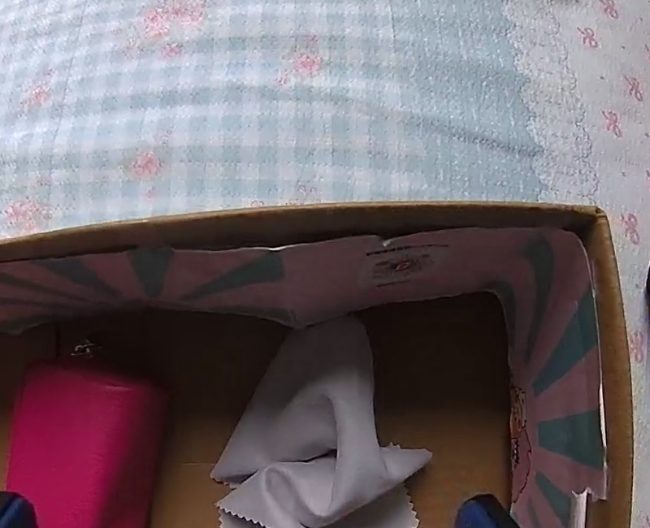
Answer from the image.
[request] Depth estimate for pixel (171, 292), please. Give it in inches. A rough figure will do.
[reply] 7
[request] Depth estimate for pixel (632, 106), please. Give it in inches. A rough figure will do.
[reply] 10
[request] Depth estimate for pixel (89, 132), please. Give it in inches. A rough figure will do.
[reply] 10
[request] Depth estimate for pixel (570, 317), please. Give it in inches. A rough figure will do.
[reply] 6
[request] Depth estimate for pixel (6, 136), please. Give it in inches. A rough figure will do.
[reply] 10
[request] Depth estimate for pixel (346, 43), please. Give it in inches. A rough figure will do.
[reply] 10
